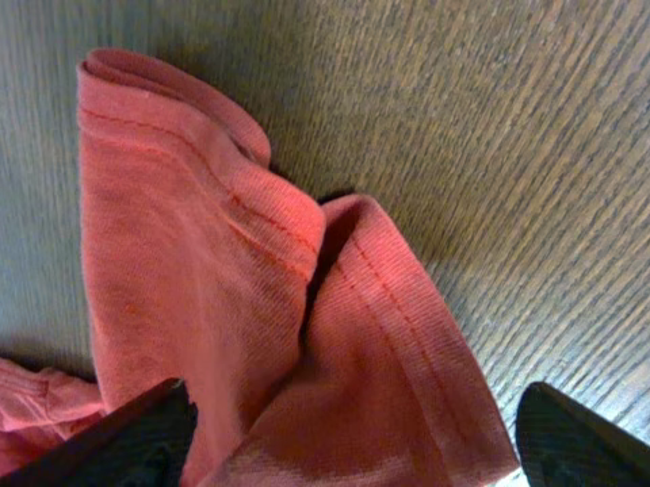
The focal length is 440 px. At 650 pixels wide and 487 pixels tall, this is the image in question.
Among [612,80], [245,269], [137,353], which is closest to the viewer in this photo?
[612,80]

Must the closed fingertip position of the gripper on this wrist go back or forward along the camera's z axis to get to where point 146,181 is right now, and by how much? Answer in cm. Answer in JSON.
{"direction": "forward", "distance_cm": 2.8}

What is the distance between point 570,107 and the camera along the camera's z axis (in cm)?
8.2

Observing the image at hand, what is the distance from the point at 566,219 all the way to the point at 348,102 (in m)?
0.055

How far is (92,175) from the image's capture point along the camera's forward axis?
0.424 feet

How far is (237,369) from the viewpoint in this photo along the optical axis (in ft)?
0.357

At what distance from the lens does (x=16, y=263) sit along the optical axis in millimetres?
197

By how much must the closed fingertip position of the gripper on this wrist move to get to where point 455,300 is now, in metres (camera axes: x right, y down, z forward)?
(0.028, -0.019, 0.019)

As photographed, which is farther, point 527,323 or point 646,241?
point 527,323

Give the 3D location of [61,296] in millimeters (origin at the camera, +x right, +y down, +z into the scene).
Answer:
(-112, 23, 195)

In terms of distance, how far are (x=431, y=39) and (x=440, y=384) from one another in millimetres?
70

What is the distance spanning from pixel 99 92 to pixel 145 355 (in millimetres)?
79

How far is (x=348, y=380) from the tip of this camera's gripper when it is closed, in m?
0.005

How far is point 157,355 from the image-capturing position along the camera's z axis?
0.142m

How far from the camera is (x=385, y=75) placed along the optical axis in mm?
95

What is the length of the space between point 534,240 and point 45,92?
149mm

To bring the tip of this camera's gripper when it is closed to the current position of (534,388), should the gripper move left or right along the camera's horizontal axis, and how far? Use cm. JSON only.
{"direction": "right", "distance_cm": 3.6}

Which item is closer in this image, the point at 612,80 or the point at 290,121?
the point at 612,80

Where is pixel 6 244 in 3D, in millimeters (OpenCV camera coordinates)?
(-134, 0, 193)

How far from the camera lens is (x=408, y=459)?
86 mm

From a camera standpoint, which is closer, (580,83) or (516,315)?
(580,83)

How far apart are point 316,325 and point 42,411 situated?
7.39 inches

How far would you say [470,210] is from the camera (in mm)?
100

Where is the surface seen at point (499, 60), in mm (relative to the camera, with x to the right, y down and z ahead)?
(34, -36, 84)

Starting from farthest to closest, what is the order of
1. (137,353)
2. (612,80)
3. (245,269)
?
1. (137,353)
2. (245,269)
3. (612,80)

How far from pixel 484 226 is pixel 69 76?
0.411ft

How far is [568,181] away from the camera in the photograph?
0.291 feet
